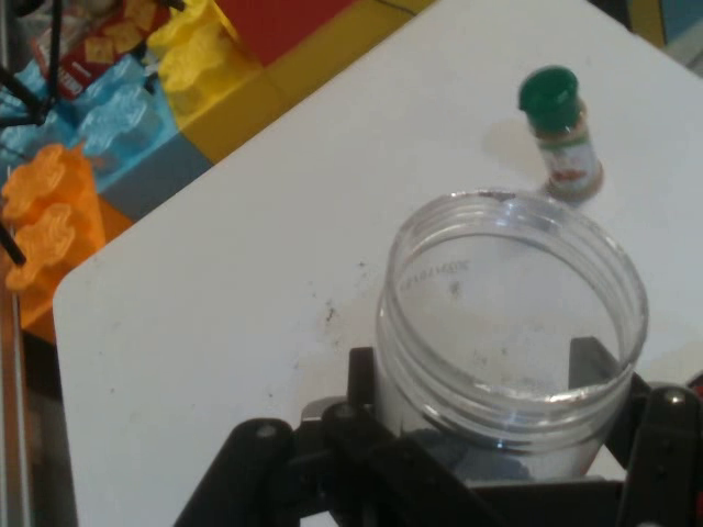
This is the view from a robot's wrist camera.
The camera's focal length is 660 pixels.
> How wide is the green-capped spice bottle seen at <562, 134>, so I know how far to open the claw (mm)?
Around 31 mm across.
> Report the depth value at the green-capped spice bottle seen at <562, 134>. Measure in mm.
About 426 mm.
